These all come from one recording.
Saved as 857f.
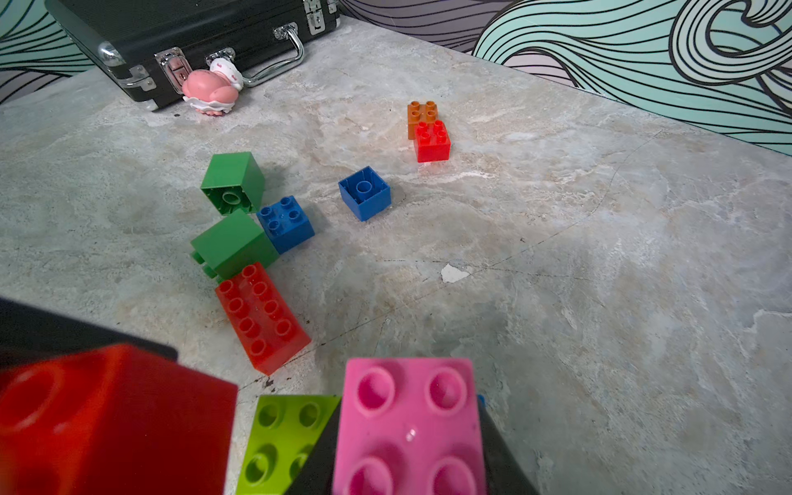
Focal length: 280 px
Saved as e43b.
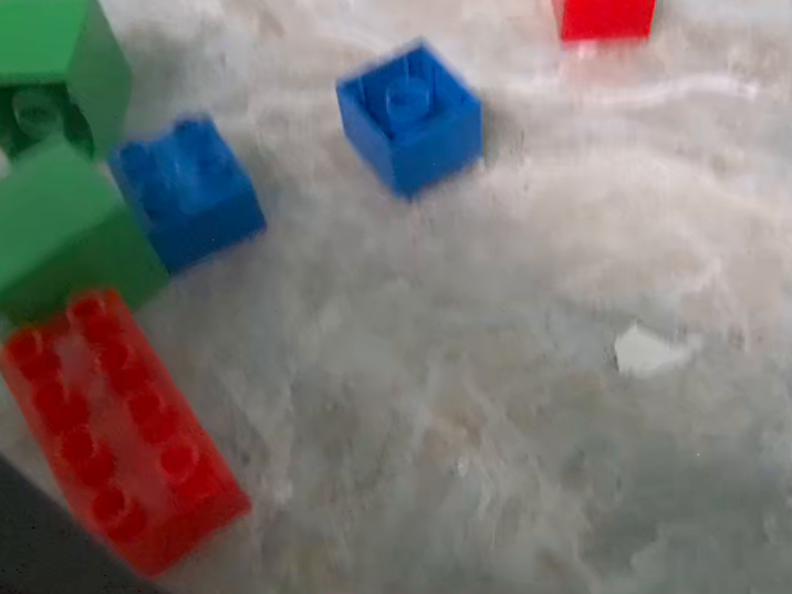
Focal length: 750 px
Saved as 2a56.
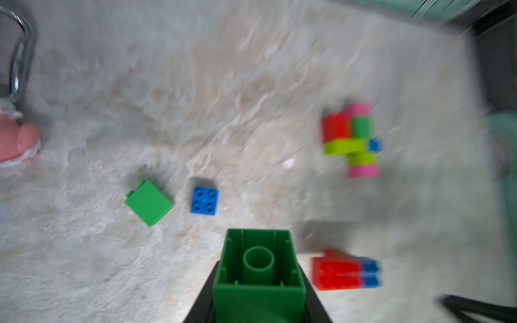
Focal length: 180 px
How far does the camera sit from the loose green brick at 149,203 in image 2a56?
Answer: That's 0.206 m.
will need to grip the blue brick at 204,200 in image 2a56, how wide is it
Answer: About 0.032 m.
